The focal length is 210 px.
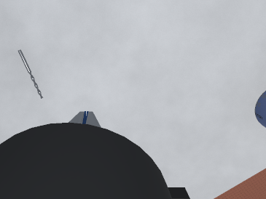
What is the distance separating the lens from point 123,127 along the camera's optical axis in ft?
0.819

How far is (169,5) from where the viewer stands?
0.672 ft

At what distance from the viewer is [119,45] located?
0.213 m

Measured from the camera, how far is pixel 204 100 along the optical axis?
0.816ft

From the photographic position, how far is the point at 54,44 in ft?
0.669

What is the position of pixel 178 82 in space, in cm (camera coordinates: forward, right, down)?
(23.7, 4.7, -1.9)

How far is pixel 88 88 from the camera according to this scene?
8.92 inches

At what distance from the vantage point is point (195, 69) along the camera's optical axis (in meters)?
0.234

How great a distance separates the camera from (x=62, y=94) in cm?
22.6

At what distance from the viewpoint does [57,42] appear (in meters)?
0.204

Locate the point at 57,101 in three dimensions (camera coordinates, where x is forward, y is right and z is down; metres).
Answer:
(0.228, -0.085, 0.003)
